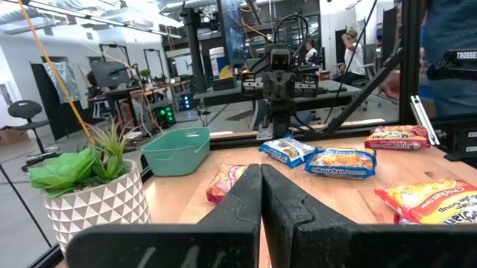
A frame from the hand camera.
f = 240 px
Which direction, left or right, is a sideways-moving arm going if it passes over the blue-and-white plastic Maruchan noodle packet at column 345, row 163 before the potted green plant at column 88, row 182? left
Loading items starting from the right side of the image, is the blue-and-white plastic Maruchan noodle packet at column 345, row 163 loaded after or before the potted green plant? before
